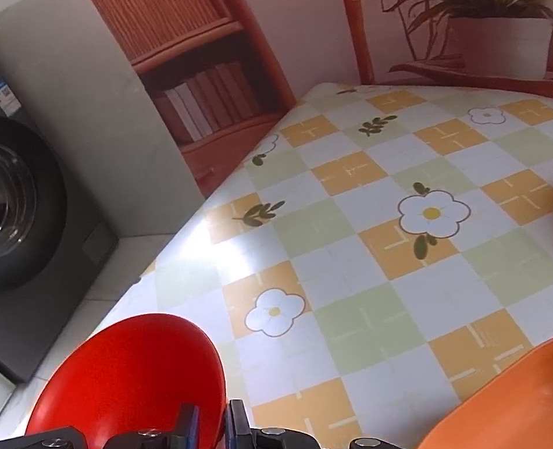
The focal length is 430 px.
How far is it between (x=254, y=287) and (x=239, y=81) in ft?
1.417

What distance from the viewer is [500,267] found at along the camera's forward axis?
10.53 inches

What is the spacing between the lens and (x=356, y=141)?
0.443 metres

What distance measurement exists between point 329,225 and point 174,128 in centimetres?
44.9

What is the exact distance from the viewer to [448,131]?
1.346 feet

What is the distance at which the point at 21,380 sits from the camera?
3.500ft

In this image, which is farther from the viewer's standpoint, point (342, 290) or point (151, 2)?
point (151, 2)

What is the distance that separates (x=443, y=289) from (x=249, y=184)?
0.764 ft

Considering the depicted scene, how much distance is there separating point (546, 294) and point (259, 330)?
0.649ft

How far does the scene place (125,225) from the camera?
1.462m

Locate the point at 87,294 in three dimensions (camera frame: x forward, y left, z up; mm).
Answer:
(1315, 616, -215)

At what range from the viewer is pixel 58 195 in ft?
3.969

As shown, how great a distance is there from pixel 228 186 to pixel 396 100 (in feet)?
0.744

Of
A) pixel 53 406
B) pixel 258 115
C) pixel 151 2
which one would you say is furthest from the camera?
pixel 258 115

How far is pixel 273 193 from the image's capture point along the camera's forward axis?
0.414m

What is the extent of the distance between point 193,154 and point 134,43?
0.222 m

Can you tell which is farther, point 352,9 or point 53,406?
point 352,9

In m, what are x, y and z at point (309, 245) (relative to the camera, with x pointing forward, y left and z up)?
(0.341, -0.026, -0.016)

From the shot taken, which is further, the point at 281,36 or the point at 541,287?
the point at 281,36

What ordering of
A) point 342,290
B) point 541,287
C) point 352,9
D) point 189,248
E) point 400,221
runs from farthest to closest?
point 352,9
point 189,248
point 400,221
point 342,290
point 541,287

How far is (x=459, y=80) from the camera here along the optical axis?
54.7 centimetres

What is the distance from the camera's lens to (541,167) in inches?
12.96

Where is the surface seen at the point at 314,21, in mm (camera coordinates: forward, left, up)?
(556, -60, 283)
